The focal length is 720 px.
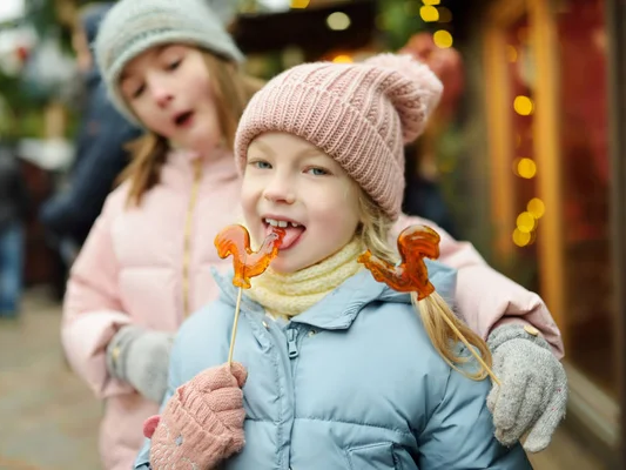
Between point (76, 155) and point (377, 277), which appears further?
point (76, 155)

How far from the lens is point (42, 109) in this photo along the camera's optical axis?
11918 mm

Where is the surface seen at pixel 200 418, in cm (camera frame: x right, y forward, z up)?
(-19, 121, -31)

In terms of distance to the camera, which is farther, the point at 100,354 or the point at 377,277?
the point at 100,354

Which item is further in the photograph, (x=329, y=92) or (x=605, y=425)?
(x=605, y=425)

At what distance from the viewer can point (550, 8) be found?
4.33m

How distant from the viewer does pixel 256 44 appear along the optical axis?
5.17 metres

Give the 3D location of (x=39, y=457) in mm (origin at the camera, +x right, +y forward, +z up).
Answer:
(-1623, 4284, -1320)

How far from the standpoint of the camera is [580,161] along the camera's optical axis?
4.14m

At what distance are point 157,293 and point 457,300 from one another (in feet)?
2.50

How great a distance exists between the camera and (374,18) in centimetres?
504

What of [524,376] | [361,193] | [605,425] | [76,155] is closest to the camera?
[524,376]

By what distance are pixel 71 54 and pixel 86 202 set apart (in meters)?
4.60

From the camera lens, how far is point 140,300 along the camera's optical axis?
72.0 inches

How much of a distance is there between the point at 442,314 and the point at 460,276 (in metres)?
0.28

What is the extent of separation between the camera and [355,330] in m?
1.32

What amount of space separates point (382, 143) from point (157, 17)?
74 cm

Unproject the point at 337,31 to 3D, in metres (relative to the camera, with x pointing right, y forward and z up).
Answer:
(0.18, 5.20, 1.47)

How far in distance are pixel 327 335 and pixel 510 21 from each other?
4.58 metres

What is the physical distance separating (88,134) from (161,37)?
0.80 meters

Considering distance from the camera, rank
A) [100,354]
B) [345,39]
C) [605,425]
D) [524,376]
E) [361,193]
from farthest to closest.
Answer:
[345,39] > [605,425] > [100,354] > [361,193] > [524,376]

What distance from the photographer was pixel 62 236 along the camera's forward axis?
265 cm

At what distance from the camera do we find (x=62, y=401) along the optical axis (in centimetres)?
549
